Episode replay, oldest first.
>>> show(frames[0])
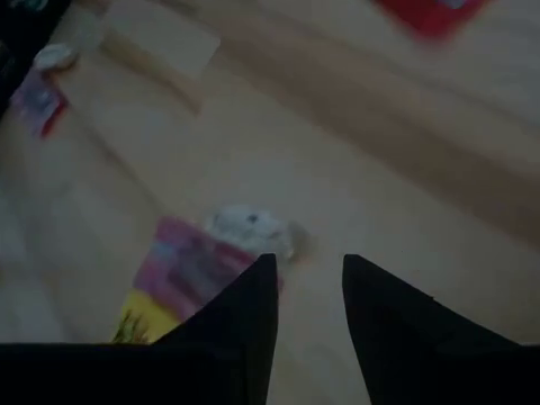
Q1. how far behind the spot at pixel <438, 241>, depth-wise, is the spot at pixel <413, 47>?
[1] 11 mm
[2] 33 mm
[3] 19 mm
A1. [2]

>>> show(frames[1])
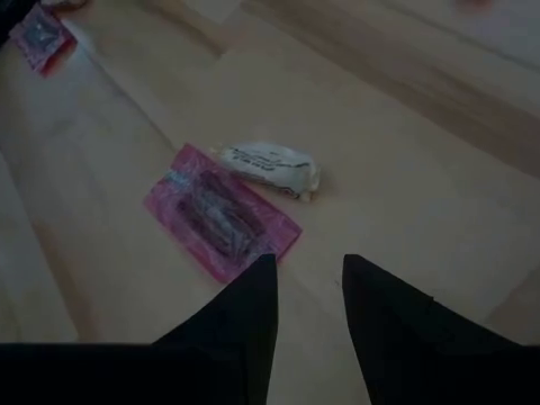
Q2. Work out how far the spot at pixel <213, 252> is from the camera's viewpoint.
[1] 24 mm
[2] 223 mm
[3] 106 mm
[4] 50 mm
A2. [2]

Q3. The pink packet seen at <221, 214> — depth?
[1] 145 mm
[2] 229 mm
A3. [2]

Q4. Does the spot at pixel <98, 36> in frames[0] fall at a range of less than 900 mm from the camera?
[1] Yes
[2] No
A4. [1]

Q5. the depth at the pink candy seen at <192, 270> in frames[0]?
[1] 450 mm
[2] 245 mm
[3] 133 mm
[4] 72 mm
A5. [2]

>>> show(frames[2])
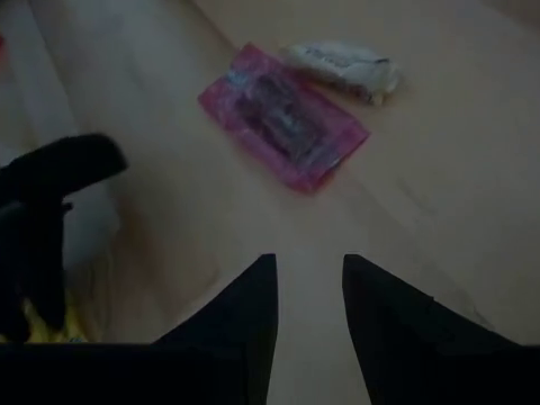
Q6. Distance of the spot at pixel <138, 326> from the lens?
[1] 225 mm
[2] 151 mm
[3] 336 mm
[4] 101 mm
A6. [1]

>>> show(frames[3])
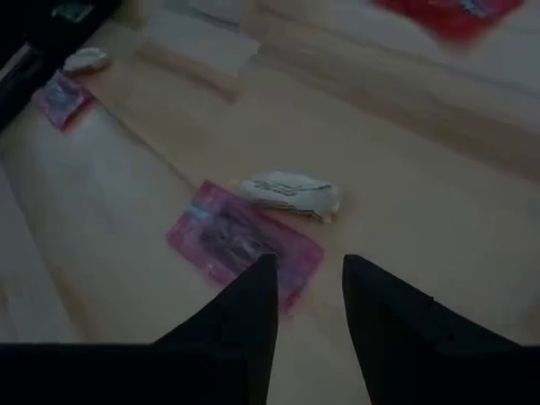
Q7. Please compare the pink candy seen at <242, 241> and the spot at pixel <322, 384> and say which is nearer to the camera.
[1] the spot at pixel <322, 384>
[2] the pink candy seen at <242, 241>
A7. [1]

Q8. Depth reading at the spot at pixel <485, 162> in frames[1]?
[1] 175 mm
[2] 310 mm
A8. [1]

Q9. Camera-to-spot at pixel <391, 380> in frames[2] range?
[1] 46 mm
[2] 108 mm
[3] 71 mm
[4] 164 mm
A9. [3]

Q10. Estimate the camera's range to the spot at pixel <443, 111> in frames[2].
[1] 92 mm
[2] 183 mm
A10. [2]

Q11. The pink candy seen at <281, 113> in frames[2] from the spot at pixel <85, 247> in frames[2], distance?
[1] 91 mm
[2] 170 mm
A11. [2]

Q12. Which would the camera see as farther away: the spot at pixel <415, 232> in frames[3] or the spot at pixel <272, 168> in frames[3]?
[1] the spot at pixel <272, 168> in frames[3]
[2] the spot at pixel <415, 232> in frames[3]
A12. [1]

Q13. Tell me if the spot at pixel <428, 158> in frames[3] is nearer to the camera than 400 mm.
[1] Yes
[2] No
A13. [1]

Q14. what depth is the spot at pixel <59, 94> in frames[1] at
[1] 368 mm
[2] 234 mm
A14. [1]

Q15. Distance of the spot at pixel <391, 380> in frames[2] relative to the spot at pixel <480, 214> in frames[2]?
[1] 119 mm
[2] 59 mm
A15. [1]

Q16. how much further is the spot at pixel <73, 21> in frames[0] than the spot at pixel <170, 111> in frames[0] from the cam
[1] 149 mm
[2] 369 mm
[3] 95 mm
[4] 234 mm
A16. [1]

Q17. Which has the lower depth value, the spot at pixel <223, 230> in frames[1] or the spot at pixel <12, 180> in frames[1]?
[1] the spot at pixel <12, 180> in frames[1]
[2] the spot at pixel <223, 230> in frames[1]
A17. [2]

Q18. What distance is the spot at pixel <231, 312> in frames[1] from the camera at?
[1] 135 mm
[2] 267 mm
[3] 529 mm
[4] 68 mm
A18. [4]

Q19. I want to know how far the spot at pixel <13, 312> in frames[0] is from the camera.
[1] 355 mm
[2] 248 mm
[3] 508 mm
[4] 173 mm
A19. [1]

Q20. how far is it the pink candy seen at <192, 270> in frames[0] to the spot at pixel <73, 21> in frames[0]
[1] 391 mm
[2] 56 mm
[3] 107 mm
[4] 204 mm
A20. [1]

